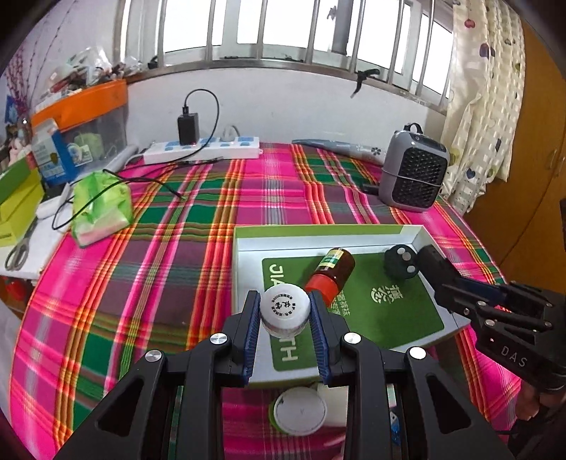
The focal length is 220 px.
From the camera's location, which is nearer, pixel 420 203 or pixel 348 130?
pixel 420 203

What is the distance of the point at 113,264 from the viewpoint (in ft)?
0.655

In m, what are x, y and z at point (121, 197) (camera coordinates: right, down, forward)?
(-0.227, -0.062, 0.243)

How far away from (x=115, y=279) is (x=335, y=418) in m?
0.246

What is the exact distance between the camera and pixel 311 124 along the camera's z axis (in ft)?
1.911

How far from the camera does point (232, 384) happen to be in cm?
6.3

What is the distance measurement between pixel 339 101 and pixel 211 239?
0.568m

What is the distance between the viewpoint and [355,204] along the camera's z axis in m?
0.329

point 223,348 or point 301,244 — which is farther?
point 301,244

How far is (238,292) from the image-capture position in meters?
0.196

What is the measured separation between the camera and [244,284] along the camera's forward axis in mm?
204

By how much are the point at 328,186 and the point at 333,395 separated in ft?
0.988

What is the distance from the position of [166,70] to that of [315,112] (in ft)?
1.484

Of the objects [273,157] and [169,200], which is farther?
[273,157]

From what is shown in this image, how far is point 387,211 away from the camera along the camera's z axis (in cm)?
32.6

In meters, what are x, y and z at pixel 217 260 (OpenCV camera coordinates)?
(-0.068, 0.021, 0.223)

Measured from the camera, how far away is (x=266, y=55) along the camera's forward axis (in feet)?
1.481

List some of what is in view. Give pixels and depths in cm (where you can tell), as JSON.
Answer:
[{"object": "white-lidded round container", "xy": [300, 412], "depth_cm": 10.3}, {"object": "printed lid", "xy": [285, 306], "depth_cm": 10.6}, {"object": "shallow box tray", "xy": [318, 239], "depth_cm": 23.7}, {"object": "red cap", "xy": [323, 287]}, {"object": "green tissue pack", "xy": [100, 209], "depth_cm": 20.8}]
